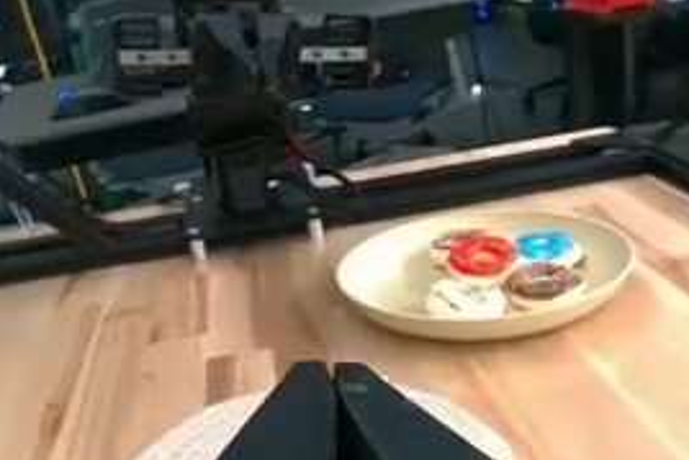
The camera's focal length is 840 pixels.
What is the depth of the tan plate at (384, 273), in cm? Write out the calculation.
Real span ≈ 19.1 cm
Opposite edges: (338, 276), (626, 276)
Span in pixels = 626 - 338 = 288 px
Distance from the camera = focal length · real span / span in pixels = 840 · 19.1 / 288 = 55.7 cm
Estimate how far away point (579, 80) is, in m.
2.62
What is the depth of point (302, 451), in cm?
7.8
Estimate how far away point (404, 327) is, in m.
0.54
